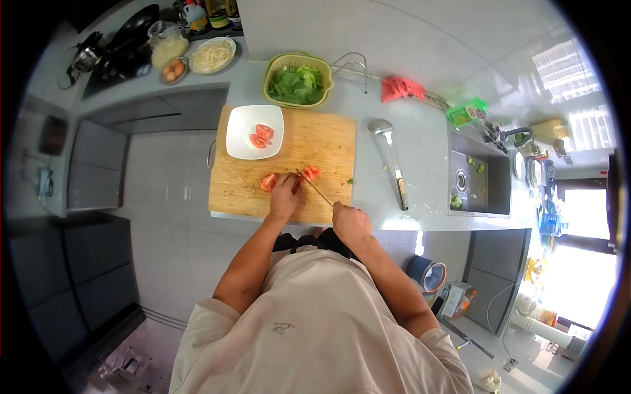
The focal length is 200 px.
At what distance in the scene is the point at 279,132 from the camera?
57.0 centimetres

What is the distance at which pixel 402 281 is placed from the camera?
0.384 m

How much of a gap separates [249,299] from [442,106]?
0.960 metres

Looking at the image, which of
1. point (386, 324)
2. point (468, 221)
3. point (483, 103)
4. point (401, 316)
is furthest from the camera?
point (468, 221)

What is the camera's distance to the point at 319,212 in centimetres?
62.3

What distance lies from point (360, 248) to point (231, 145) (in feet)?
1.460

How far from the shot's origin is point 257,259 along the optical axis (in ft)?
1.324

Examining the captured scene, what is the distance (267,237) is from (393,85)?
26.97 inches

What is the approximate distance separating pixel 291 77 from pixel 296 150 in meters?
0.231

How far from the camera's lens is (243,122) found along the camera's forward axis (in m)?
0.543

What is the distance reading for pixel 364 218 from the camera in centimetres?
47.6

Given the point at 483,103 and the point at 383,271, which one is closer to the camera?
the point at 383,271

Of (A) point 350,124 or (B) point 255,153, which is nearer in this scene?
(B) point 255,153

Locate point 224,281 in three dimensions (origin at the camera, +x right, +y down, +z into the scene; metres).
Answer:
(-0.173, 0.159, 0.339)

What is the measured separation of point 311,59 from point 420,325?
82.6cm

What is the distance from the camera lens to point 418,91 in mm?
634

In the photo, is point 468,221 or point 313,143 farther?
point 468,221

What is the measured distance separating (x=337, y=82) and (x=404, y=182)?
16.87 inches

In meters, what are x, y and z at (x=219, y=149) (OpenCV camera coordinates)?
(-0.302, -0.159, 0.580)

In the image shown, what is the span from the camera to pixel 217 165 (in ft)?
1.906

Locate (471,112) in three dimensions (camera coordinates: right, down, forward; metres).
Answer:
(0.627, -0.343, 0.564)

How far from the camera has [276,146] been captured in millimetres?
565

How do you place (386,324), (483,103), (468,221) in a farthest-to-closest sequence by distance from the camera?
(468,221), (483,103), (386,324)
